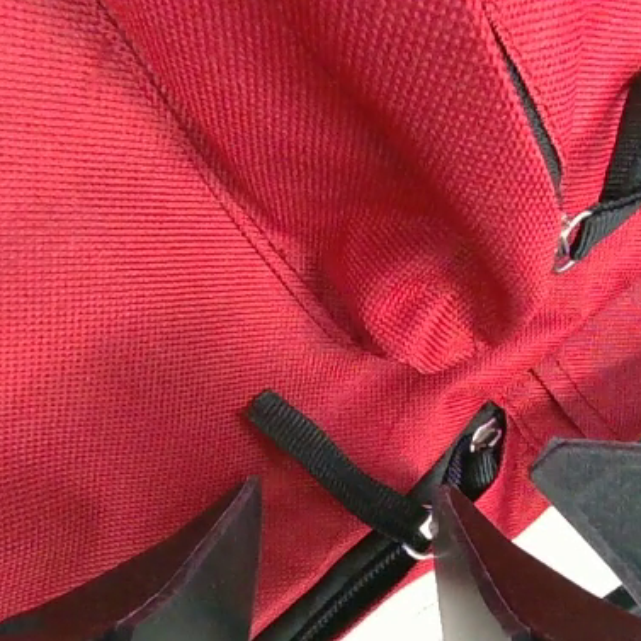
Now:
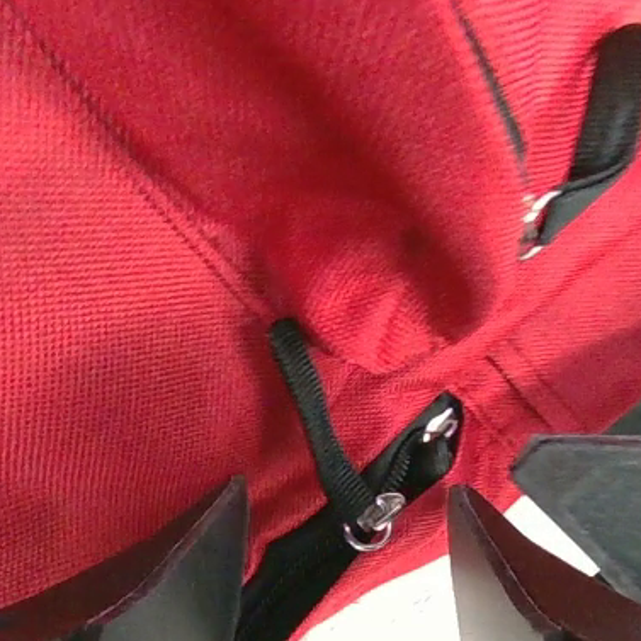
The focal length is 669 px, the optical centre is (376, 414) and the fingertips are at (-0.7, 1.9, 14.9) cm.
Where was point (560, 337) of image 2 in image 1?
[597, 352]
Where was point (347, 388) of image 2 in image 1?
[400, 391]
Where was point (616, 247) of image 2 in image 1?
out of view
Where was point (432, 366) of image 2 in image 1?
[478, 375]
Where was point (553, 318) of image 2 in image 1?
[591, 334]
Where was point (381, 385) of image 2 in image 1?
[431, 390]
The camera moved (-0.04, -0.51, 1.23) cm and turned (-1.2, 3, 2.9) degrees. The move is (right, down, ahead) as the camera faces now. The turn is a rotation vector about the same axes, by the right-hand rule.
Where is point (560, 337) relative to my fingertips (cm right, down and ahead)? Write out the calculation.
Same point in image 1: (597, 352)
Lens distortion: small
Corrected for the turn = (597, 352) rotated by (1.2, -3, -2.9) degrees = (556, 329)
Parallax in y = 329 − 337 = -8 px, too small to triangulate
Estimated depth ≈ 16.1 cm
Right of the camera = (x − centre x) × depth ÷ focal length = (560 − 376) × 16.1 ÷ 669 = 4.4 cm
Down from the camera = (y − centre y) × depth ÷ focal length = (337 − 414) × 16.1 ÷ 669 = -1.9 cm
From the fingertips = (right, down, depth) − fingertips = (4.4, -1.9, 16.1) − (-0.7, 1.9, 14.9) = (5.1, -3.8, 1.2) cm
Between the fingers? no
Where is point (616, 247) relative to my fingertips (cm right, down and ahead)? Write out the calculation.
Same point in image 1: out of view, so can't triangulate
Estimated depth ≈ 15.8 cm
Right of the camera = (x − centre x) × depth ÷ focal length = (616 − 376) × 15.8 ÷ 669 = 5.7 cm
Down from the camera = (y − centre y) × depth ÷ focal length = (247 − 414) × 15.8 ÷ 669 = -3.9 cm
From the fingertips = (right, down, depth) − fingertips = (5.7, -3.9, 15.8) − (-0.7, 1.9, 14.9) = (6.4, -5.8, 0.9) cm
Between the fingers? no
